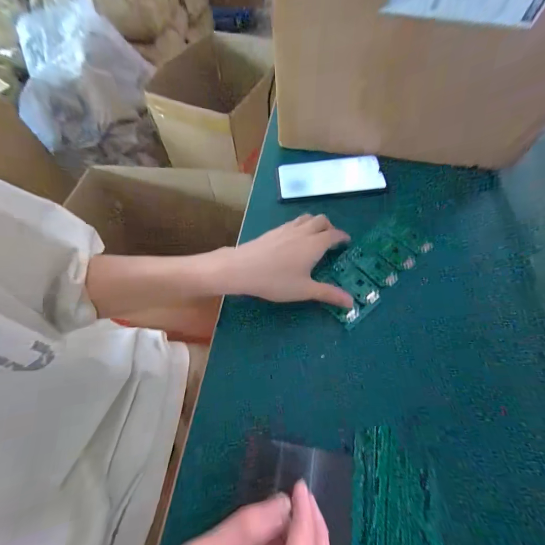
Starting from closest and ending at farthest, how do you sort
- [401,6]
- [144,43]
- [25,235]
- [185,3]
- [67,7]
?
[25,235]
[401,6]
[67,7]
[144,43]
[185,3]

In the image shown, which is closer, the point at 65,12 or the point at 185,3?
the point at 65,12

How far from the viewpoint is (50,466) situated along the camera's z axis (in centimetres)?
27.1

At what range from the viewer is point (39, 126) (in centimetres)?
107.5

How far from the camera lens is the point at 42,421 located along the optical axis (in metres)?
0.273

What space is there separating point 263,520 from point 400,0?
1.528 ft

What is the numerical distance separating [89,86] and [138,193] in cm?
62.1

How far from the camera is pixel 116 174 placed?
71.7cm

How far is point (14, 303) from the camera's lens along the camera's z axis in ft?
0.849

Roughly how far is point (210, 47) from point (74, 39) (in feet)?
1.559

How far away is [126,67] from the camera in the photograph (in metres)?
1.029

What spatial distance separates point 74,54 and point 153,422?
127.0 cm

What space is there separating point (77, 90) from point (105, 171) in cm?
57.2

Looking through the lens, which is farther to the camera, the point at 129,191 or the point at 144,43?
the point at 144,43

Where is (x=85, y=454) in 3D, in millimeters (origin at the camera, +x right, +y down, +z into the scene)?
(-198, 192, 304)

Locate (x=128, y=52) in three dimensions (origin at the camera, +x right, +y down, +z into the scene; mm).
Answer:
(-521, -797, 1043)

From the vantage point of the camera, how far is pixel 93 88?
40.43 inches

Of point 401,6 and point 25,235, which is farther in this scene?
point 401,6

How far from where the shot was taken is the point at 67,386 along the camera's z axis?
0.301 m

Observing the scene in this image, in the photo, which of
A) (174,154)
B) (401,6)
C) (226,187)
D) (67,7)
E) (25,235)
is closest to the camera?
(25,235)

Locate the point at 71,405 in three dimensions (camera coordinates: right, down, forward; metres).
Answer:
(-0.212, 0.141, 0.303)

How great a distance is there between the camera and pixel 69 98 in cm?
102.9

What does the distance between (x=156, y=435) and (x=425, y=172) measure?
50.2cm
